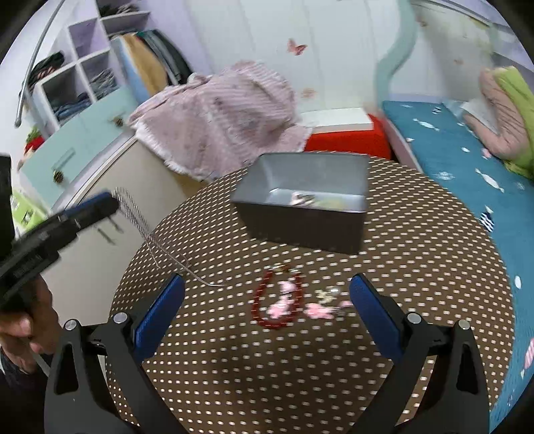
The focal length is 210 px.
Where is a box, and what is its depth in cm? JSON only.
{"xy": [300, 207], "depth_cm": 18.6}
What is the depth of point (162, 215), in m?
1.016
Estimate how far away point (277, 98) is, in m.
1.001
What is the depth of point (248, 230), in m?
0.255
